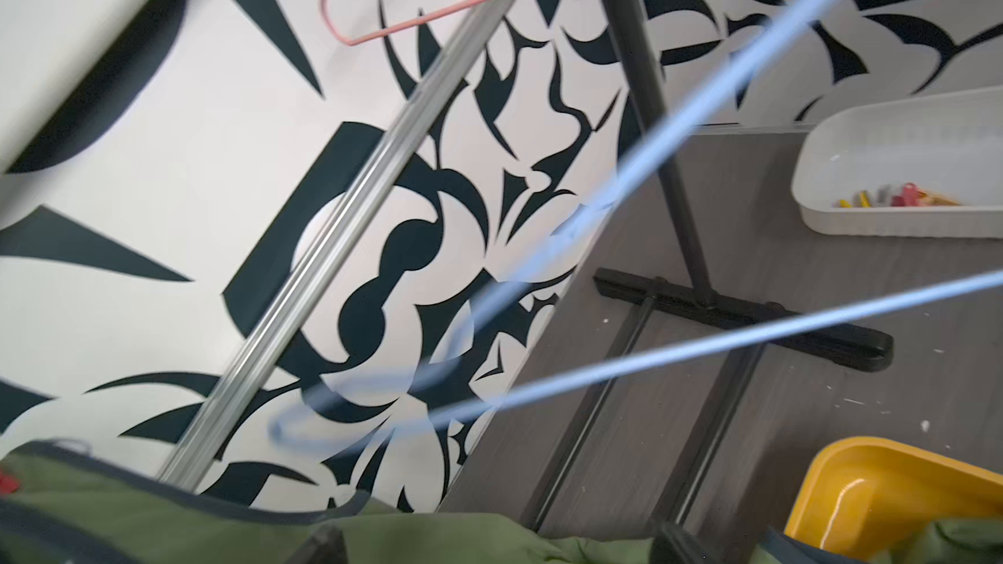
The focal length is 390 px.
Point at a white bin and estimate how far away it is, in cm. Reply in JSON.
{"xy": [896, 142], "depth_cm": 52.2}
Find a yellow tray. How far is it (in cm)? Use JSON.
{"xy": [880, 487], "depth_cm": 39.0}
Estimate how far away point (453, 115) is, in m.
0.536
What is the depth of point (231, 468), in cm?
46.8
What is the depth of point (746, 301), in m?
0.520
